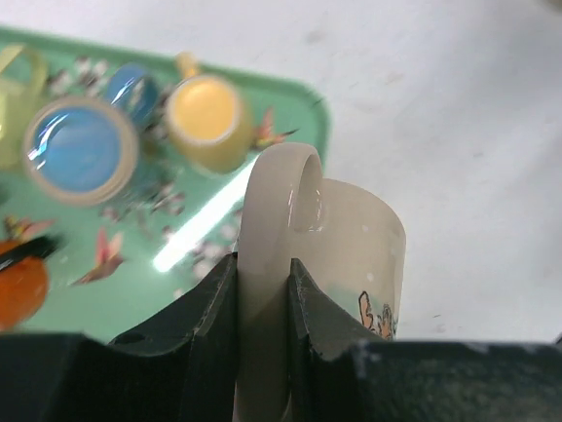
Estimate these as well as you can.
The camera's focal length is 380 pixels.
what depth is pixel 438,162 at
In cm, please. ~42.5 centimetres
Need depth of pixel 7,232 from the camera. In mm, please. ~384 millimetres
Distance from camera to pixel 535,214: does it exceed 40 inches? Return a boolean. False
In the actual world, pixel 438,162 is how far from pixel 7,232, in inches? ~18.2 inches
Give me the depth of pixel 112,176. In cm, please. ~28.1 centimetres
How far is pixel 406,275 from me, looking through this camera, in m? ~0.423 metres
